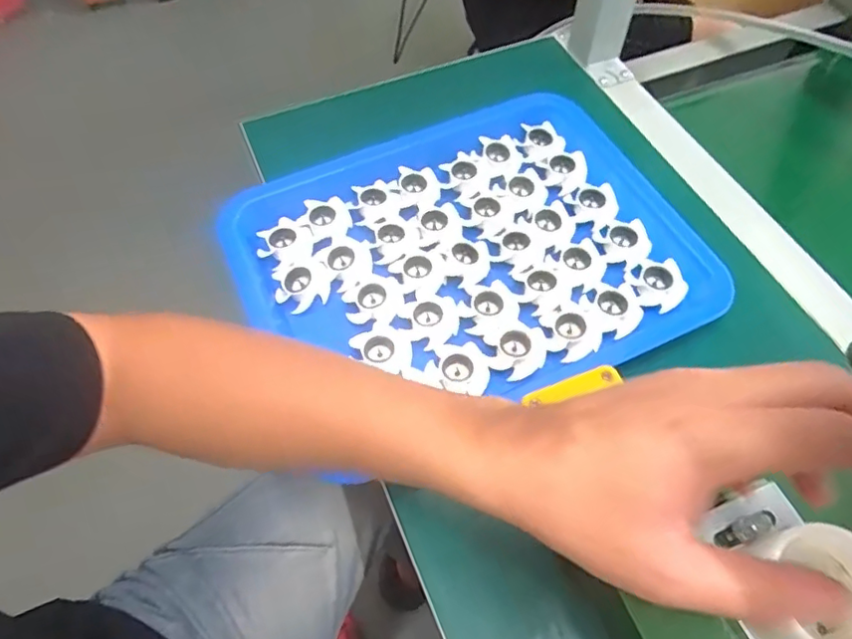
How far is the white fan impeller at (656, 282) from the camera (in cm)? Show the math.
Edge pixels: (643, 260), (670, 311)
Actual size ≈ 4.4 cm
Size in pixels = √((670 - 643)² + (311 - 260)²) = 58 px
Focal length ≈ 580 px
Distance = focal length × actual size / size in pixels = 580 × 4.4 / 58 = 44.0 cm
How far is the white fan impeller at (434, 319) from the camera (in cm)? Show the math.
Edge pixels: (407, 333), (459, 316)
Actual size ≈ 4.1 cm
Size in pixels = √((459 - 407)² + (333 - 316)²) = 55 px
Distance = focal length × actual size / size in pixels = 580 × 4.1 / 55 = 43.2 cm
